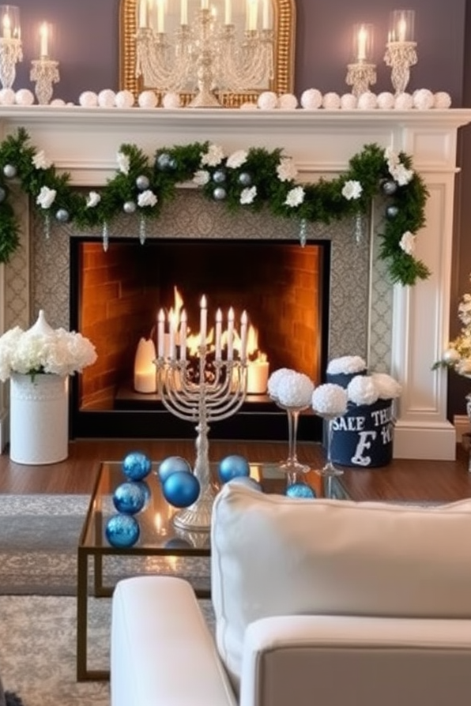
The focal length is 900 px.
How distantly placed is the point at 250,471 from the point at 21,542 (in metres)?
1.03

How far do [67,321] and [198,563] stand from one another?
1969 mm

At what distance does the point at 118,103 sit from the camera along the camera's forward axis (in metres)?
4.52

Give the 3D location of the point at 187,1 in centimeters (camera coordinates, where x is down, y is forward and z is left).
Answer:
(-183, 457, 25)

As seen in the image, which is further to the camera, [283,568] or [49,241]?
[49,241]

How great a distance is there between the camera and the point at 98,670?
2621mm

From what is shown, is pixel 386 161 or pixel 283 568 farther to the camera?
pixel 386 161

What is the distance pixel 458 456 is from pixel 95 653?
2.78 m

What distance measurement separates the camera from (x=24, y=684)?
8.30 feet

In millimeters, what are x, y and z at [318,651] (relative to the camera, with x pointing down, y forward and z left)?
(396, 1242, -110)

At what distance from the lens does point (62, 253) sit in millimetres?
4833

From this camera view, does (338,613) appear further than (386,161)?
No

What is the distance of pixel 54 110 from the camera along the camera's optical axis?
4463mm

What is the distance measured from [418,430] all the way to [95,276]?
1.96 m

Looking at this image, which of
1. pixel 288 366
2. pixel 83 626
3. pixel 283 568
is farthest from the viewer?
pixel 288 366

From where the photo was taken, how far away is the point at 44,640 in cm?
279

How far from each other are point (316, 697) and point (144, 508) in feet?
5.41

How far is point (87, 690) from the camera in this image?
2.51m

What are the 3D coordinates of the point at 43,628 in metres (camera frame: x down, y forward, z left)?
(0.86, 2.86, 0.60)

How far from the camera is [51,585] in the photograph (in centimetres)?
315

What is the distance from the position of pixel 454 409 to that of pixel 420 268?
1042mm

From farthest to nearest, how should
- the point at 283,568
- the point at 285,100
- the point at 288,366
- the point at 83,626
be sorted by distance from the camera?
the point at 288,366
the point at 285,100
the point at 83,626
the point at 283,568

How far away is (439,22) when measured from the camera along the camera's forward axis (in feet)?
15.4
